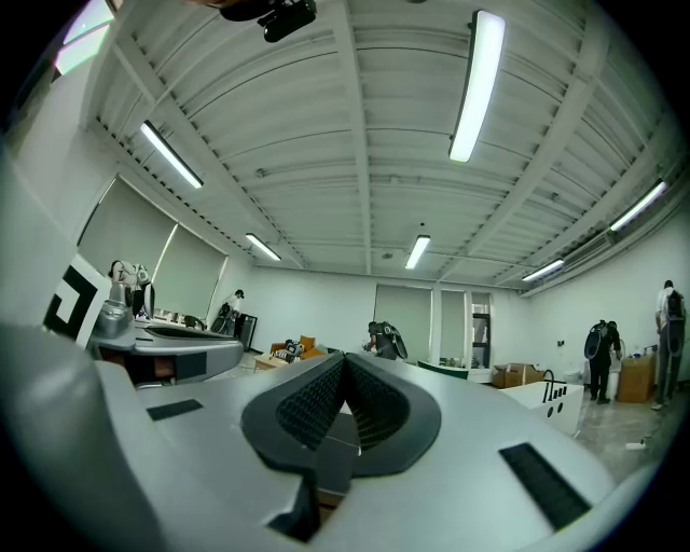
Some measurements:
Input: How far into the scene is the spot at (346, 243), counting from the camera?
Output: Approx. 335.2 cm.
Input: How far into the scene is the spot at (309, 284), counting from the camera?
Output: Approx. 456.9 cm.
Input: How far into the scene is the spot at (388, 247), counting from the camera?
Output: Approx. 318.1 cm.
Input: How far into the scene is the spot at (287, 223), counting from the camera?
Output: Approx. 295.3 cm.
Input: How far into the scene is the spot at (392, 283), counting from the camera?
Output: Approx. 433.1 cm.
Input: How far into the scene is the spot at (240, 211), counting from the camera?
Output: Approx. 270.1 cm.
